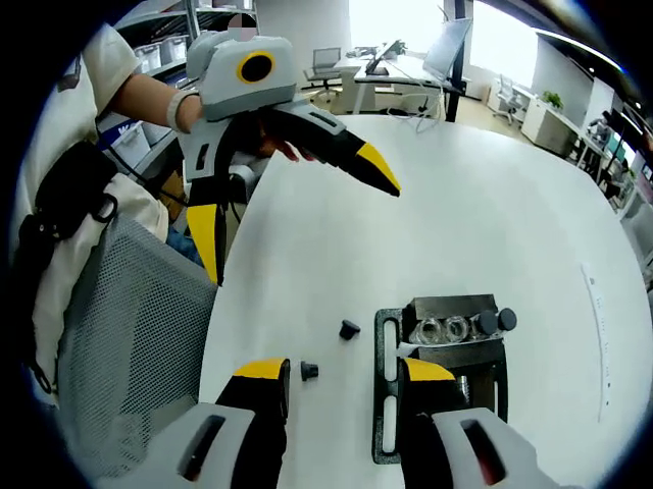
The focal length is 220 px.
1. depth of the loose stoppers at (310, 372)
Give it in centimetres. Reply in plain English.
I'd say 16.9 cm.
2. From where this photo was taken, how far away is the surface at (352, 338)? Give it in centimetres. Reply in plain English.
Its depth is about 19.4 cm.
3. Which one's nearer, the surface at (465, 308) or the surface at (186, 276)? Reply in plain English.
The surface at (465, 308) sits closer.
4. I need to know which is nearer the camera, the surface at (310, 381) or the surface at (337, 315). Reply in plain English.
the surface at (310, 381)
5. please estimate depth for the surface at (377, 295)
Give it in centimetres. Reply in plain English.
I'd estimate 21.5 cm.
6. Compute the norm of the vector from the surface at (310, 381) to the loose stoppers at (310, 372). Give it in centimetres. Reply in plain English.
It comes to 1.5 cm.
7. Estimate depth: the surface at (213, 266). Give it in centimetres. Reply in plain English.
Around 10.6 cm.
